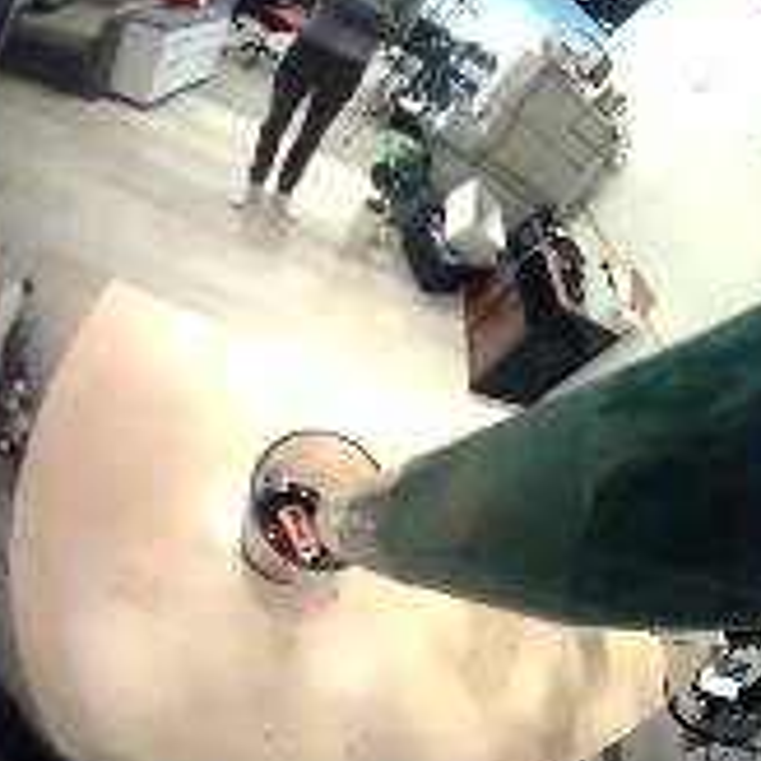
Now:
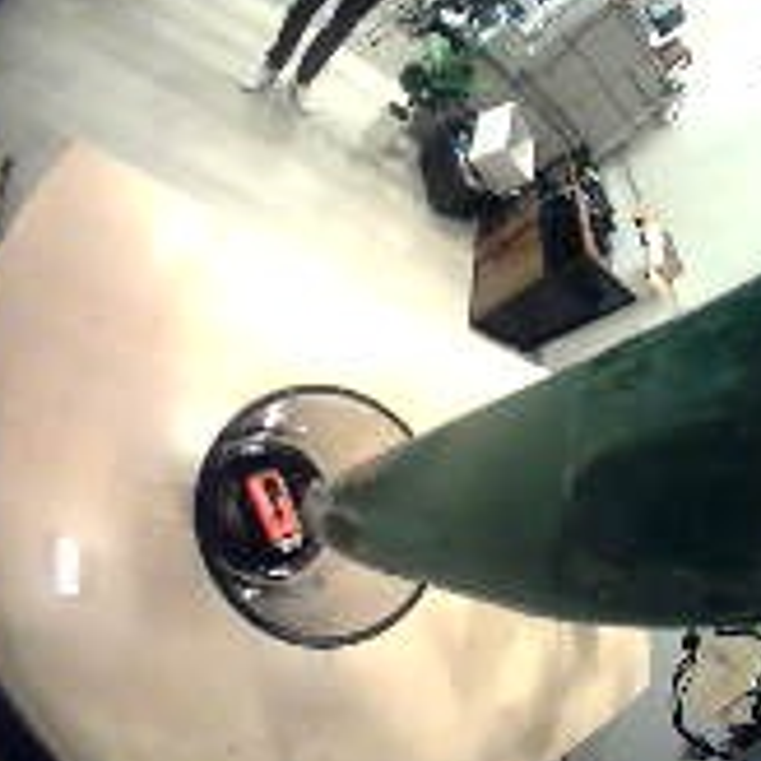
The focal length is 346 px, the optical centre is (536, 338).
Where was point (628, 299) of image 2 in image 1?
[611, 339]
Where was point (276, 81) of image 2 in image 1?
[260, 194]
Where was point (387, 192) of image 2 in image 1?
[377, 282]
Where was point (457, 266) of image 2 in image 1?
[449, 339]
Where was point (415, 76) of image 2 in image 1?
[385, 171]
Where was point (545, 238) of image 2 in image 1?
[524, 298]
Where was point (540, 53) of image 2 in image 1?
[491, 128]
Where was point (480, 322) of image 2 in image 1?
[478, 386]
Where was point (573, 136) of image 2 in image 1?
[534, 199]
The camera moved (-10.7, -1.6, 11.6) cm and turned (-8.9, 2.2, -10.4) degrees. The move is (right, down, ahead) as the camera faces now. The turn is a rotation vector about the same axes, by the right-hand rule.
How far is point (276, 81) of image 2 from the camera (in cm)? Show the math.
Match in image 1: (260, 194)
Lens distortion: too large to triangulate
Depth ≈ 115.8 cm
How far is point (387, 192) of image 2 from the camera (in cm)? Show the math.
Match in image 1: (377, 282)
Lens distortion: too large to triangulate
Depth ≈ 156.7 cm
